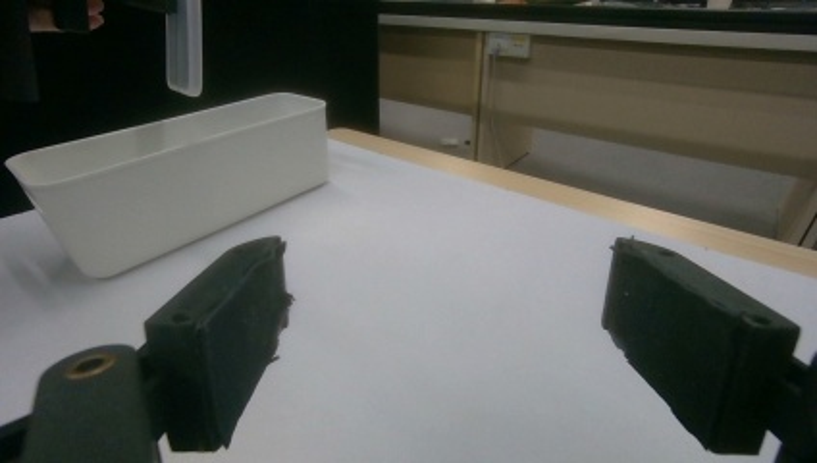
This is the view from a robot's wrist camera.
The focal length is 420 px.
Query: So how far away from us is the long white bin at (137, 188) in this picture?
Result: approx. 33.8 cm
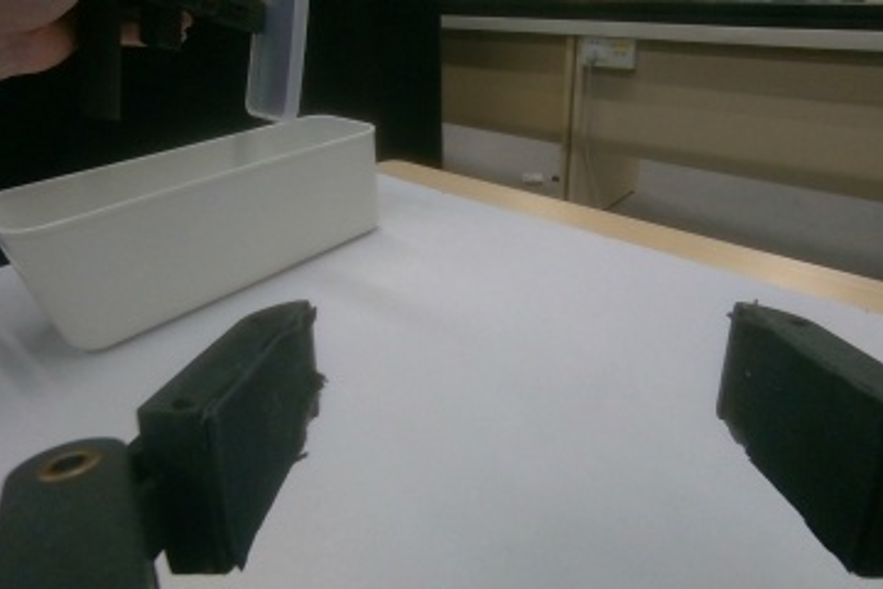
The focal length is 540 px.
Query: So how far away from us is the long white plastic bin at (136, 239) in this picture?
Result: approx. 34.0 cm
